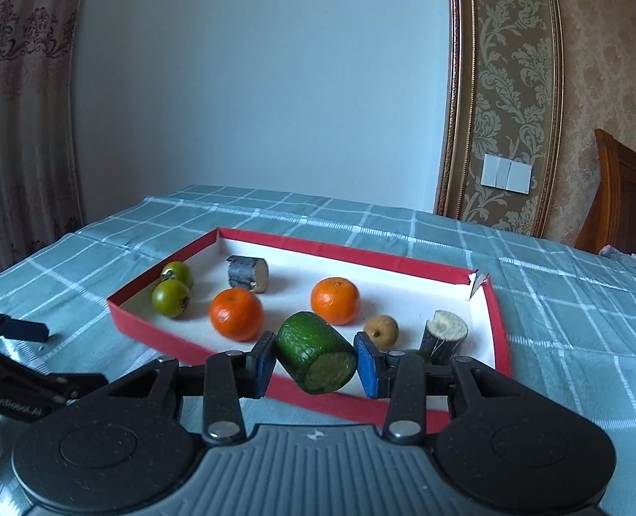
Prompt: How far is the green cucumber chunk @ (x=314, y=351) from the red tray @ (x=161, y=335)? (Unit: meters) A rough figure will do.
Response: approx 0.14 m

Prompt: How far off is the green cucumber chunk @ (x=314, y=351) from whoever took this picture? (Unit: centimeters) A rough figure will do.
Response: Around 12 cm.

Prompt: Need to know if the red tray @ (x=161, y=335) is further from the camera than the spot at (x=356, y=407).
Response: Yes.

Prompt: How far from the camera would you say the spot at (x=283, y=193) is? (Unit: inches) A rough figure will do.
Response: Somewhere near 27 in.

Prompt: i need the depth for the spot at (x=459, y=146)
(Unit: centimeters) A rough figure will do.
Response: It's roughly 72 cm from the lens.

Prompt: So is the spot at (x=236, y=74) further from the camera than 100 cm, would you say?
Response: No.

